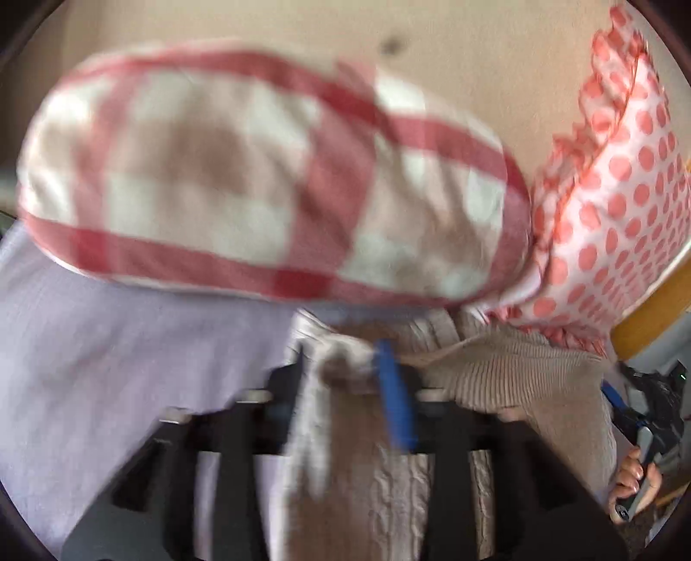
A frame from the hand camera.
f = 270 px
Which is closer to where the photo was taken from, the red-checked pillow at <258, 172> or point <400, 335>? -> red-checked pillow at <258, 172>
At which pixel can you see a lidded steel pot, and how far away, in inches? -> Lidded steel pot not visible
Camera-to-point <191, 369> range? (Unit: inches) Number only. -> 4.9
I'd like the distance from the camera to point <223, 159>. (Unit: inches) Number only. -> 3.9
